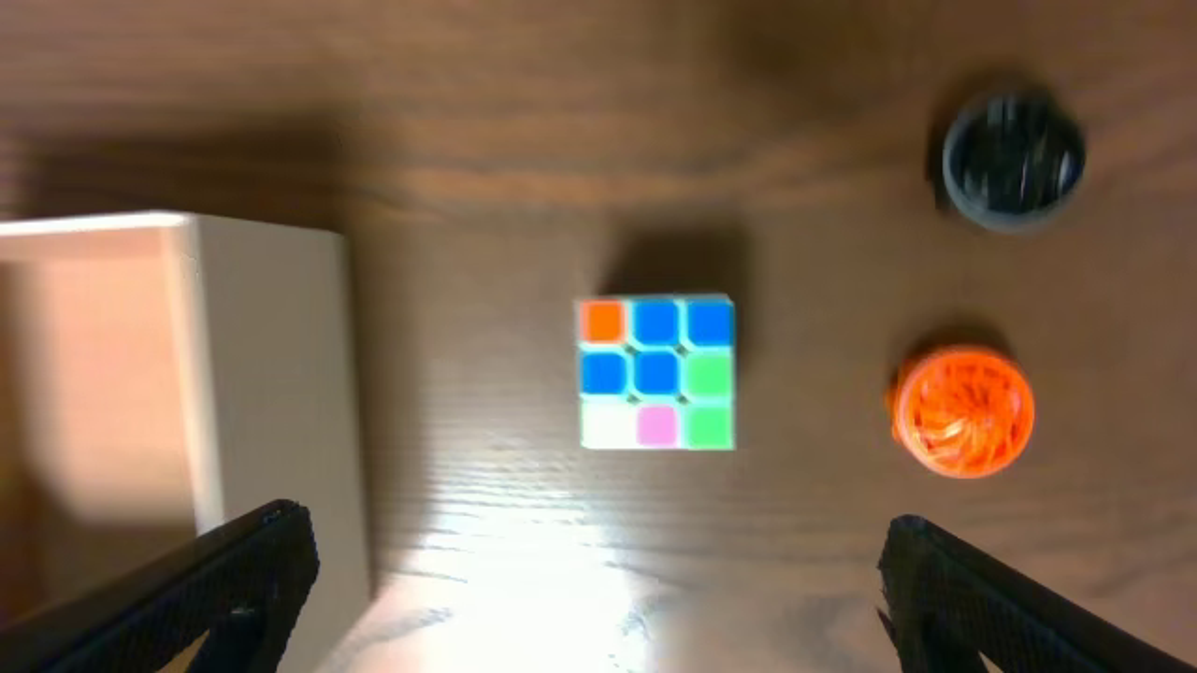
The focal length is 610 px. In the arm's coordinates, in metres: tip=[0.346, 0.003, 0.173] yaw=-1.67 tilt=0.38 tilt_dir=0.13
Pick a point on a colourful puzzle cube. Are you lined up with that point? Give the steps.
Colourful puzzle cube: at (657, 371)
Going straight down, the gripper lands at: (626, 408)
Gap right in the picture ≈ 0.012 m
Gap up in the picture ≈ 0.014 m
Picture right, in the arm's axes = (cos(yaw), sin(yaw)) = (cos(-1.67), sin(-1.67)) = (-0.099, -0.995)
Picture up, in the arm's axes = (-sin(yaw), cos(yaw)) = (0.995, -0.099)
Move = gap right · picture right + gap up · picture up = 0.012 · (-0.099, -0.995) + 0.014 · (0.995, -0.099) = (0.013, -0.013) m
New position = tip + move = (0.346, 0.003) + (0.013, -0.013) = (0.359, -0.010) m
Distance to move = √(0.013² + (-0.013)²) = 0.018 m
Lined up (within 0.02 m)? 0.018 < 0.02, so yes
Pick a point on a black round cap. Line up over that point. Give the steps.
Black round cap: at (1012, 156)
Going straight down, the gripper lands at: (626, 408)
Gap right in the picture ≈ 0.150 m
Gap up in the picture ≈ 0.097 m
Picture right, in the arm's axes = (cos(yaw), sin(yaw)) = (cos(-1.67), sin(-1.67)) = (-0.099, -0.995)
Picture up, in the arm's axes = (-sin(yaw), cos(yaw)) = (0.995, -0.099)
Move = gap right · picture right + gap up · picture up = 0.150 · (-0.099, -0.995) + 0.097 · (0.995, -0.099) = (0.082, -0.159) m
New position = tip + move = (0.346, 0.003) + (0.082, -0.159) = (0.428, -0.156) m
Distance to move = √(0.082² + (-0.159)²) = 0.179 m
Lined up to begin with (within 0.02 m)? 0.179 ≥ 0.02, so no
